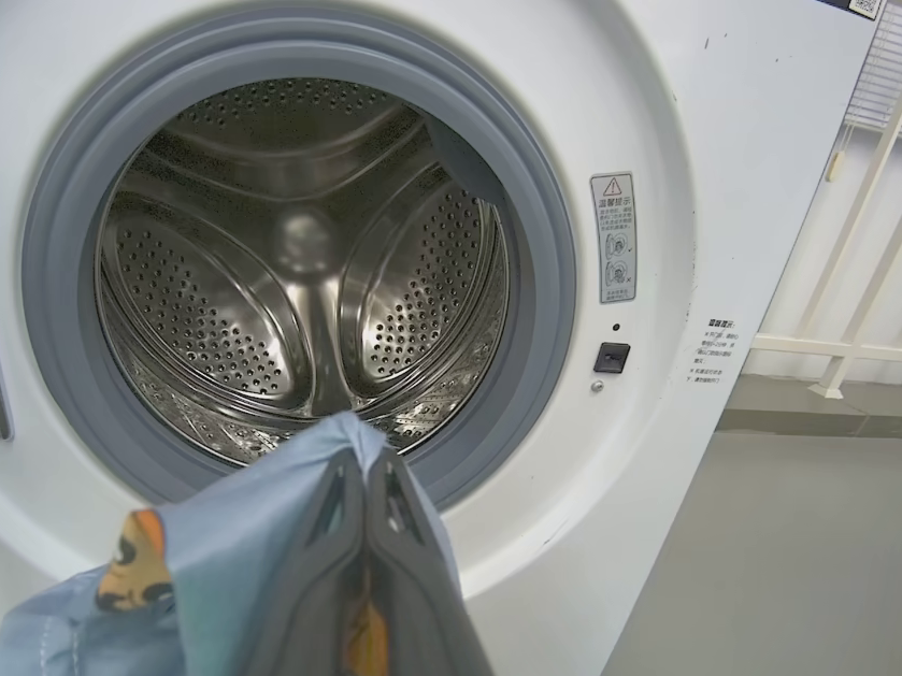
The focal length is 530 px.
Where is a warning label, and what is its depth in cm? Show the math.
Position in the image: (613, 187)
Edges: (611, 174), (621, 301)
Span in pixels = √((621 − 611)² + (301 − 174)²) = 127 px
Physical span ≈ 8.2 cm
Distance from the camera = focal length × physical span / span in pixels = 530 × 8.2 / 127 = 34.2 cm
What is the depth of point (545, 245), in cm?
32.5
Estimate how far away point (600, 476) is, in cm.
40.0
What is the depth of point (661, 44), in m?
0.269
